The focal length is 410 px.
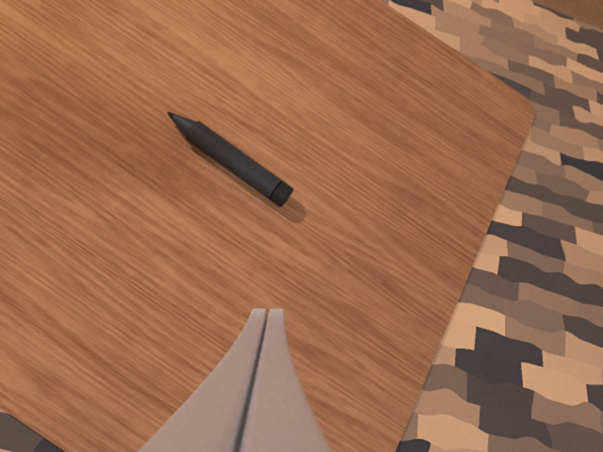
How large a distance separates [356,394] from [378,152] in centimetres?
18.5

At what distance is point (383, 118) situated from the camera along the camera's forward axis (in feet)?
1.144

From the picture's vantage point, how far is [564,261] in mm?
341

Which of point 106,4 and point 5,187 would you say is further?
point 106,4

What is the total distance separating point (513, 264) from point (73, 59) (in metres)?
0.370

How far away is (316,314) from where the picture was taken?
0.273 meters

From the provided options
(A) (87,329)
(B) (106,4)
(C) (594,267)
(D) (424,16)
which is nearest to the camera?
(A) (87,329)

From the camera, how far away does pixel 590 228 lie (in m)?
0.361

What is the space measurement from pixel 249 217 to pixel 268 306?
2.51 inches

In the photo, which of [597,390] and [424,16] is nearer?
[597,390]

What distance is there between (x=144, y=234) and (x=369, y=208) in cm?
16.2

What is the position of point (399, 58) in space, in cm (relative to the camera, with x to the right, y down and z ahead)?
(9.1, -15.5, 37.9)

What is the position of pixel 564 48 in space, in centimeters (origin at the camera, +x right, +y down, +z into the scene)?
(28.8, -19.4, 44.8)

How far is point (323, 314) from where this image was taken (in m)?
0.274

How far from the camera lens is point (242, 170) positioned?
0.283 metres

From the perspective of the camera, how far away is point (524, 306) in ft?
1.035

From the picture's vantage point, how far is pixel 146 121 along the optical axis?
295 millimetres

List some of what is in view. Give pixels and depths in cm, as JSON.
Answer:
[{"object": "marker", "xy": [234, 160], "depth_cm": 28.2}]
